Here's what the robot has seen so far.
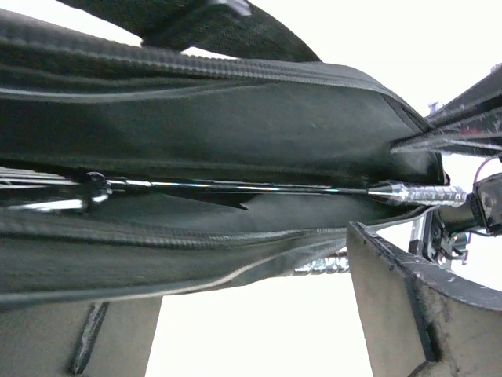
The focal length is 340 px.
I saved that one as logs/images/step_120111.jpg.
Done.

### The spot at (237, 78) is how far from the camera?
Relative to the camera, the spot at (237, 78) sits at a depth of 150 millimetres.

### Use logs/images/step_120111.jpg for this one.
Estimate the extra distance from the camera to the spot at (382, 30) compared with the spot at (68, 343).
The spot at (382, 30) is more remote from the camera than the spot at (68, 343) by 606 millimetres.

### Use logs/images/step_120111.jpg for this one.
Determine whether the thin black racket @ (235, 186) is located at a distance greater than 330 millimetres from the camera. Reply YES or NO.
NO

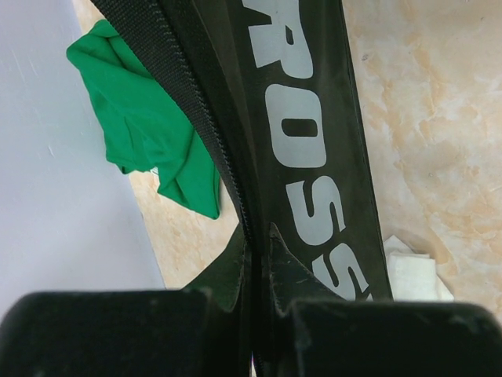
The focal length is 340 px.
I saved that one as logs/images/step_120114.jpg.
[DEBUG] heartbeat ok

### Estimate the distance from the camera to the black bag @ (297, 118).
Measured from the camera, the black bag @ (297, 118) is 178 millimetres away.

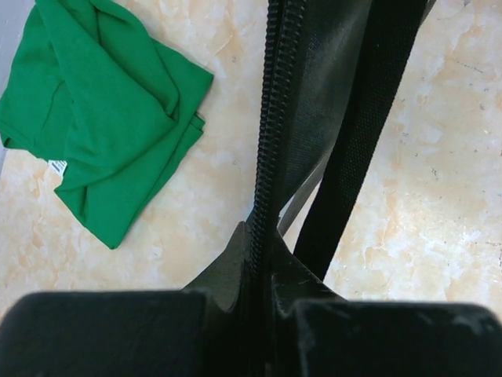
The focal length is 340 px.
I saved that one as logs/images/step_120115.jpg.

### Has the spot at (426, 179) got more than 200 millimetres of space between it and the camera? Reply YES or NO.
YES

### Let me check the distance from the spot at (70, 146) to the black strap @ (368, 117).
The segment joining the spot at (70, 146) and the black strap @ (368, 117) has a length of 344 millimetres.

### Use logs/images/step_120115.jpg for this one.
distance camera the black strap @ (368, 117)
The range from the camera to the black strap @ (368, 117) is 112 millimetres.

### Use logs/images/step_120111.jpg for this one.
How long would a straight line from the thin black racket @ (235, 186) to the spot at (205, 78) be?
The segment joining the thin black racket @ (235, 186) and the spot at (205, 78) has a length of 81 millimetres.

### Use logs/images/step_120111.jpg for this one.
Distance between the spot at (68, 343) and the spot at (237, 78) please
The real-world distance between the spot at (68, 343) and the spot at (237, 78) is approximately 118 millimetres.

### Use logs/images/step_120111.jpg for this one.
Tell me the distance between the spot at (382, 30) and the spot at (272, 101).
The segment joining the spot at (382, 30) and the spot at (272, 101) has a length of 619 millimetres.

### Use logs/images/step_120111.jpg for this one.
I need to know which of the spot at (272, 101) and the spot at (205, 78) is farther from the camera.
Between the spot at (205, 78) and the spot at (272, 101), the one that lies farther from the camera is the spot at (272, 101).

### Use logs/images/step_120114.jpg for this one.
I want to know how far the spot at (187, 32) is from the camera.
The camera is separated from the spot at (187, 32) by 81 millimetres.

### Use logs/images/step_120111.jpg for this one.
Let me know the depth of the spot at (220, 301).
The spot at (220, 301) lies at roughly 297 millimetres from the camera.

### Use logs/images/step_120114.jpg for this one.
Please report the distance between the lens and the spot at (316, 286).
Relative to the camera, the spot at (316, 286) sits at a depth of 81 millimetres.

